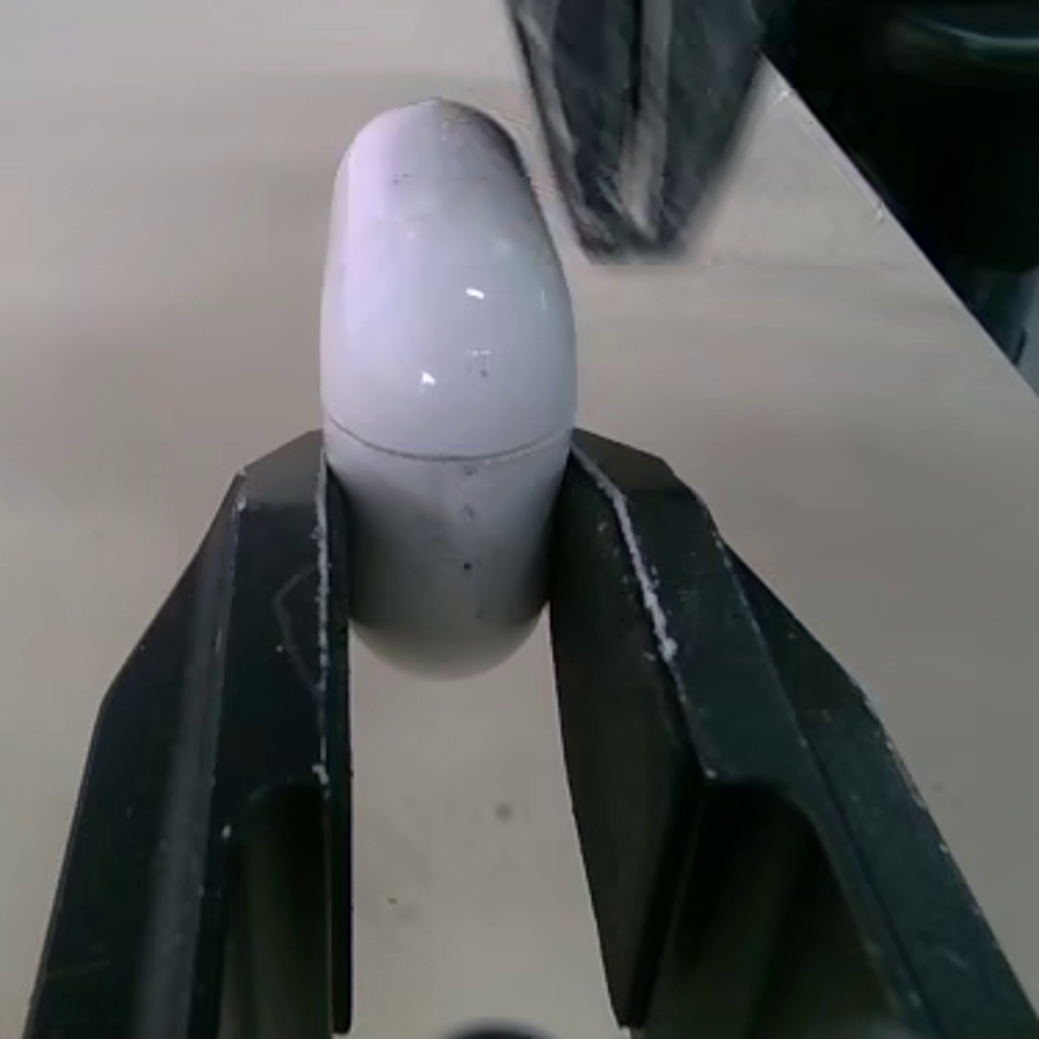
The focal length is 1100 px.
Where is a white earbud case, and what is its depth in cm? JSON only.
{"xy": [437, 360], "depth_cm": 7.7}
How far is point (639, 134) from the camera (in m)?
0.086
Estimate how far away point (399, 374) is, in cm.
7.7
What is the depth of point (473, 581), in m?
0.083
